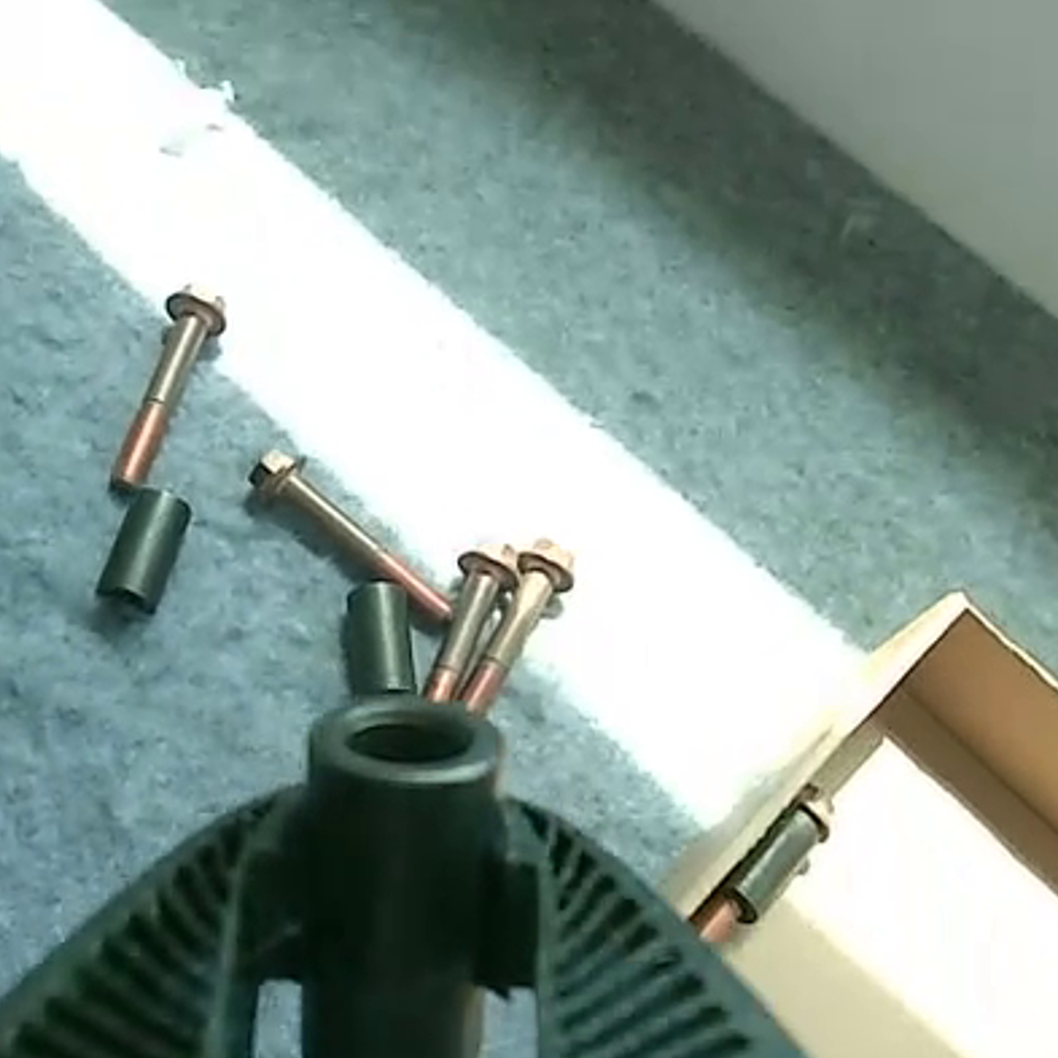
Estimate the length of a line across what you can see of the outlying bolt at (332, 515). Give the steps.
True size ≈ 6.9 cm
Edges: (256, 463), (442, 592)
Size in pixels = √((442 − 256)² + (592 − 463)²) = 226 px
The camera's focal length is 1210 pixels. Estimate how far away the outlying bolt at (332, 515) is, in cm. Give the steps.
Depth = focal length × true size ÷ size in pixels = 1210 × 6.9 ÷ 226 = 36.9 cm
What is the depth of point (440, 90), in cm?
47.2
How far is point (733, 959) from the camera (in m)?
0.348
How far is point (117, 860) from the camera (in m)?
0.321
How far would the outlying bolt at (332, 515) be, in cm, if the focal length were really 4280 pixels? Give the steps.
Depth = focal length × true size ÷ size in pixels = 4280 × 6.9 ÷ 226 = 130.7 cm
